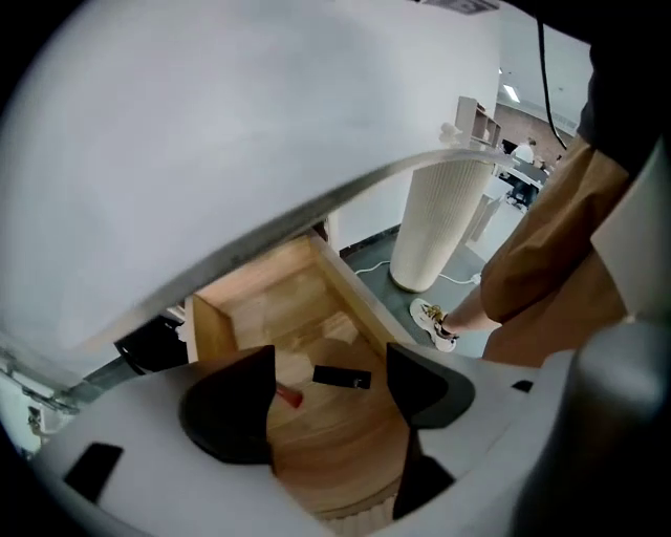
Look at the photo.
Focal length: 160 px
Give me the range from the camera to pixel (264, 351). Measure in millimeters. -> 74
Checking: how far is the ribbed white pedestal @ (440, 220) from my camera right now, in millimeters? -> 427
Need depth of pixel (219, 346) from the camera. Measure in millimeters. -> 189
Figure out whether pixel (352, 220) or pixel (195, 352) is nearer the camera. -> pixel (195, 352)
